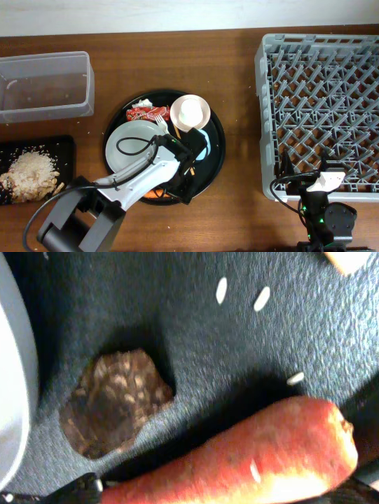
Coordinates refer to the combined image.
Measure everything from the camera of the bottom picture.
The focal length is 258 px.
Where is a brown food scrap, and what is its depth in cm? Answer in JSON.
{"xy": [117, 402], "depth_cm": 7.8}
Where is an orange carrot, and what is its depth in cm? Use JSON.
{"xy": [232, 465], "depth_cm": 8.3}
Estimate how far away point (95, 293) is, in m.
0.08
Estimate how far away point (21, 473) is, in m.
0.13
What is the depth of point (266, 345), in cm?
8.6
